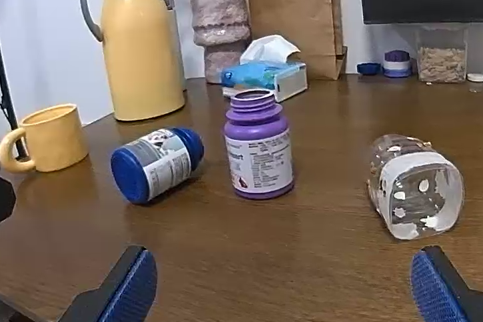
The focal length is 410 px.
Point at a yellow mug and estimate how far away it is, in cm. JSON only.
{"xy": [46, 139], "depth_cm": 51.4}
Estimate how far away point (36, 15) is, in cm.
125.4
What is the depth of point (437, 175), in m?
0.295
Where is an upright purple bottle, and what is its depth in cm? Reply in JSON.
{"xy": [258, 143], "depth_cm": 38.1}
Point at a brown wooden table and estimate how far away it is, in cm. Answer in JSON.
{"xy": [324, 287], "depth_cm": 27.5}
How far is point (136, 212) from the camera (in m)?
0.400
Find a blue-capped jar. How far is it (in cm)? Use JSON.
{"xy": [156, 163], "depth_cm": 40.4}
